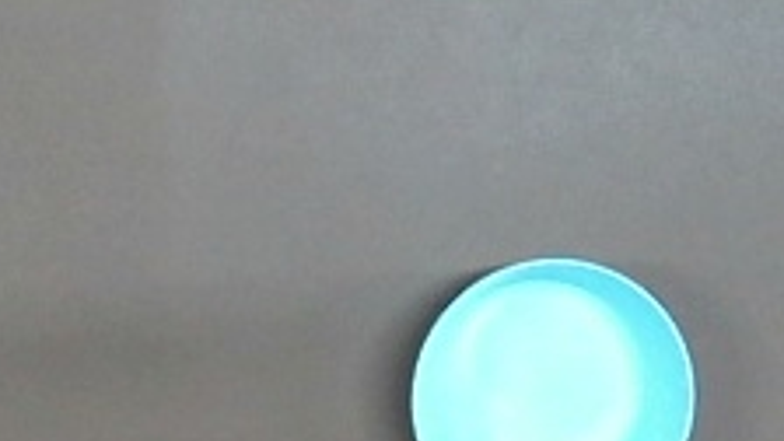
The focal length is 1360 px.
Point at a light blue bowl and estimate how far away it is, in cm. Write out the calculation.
Pixel: (558, 369)
Opposite edges: (414, 399), (694, 399)
Size in the image = 694 - 414 = 280 px
Real size ≈ 12.0 cm
Distance from the camera = focal length * real size / size in the image = 1360 * 12.0 / 280 = 58.3 cm
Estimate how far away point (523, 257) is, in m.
0.61
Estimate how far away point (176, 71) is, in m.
0.60
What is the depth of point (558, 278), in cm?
59.3
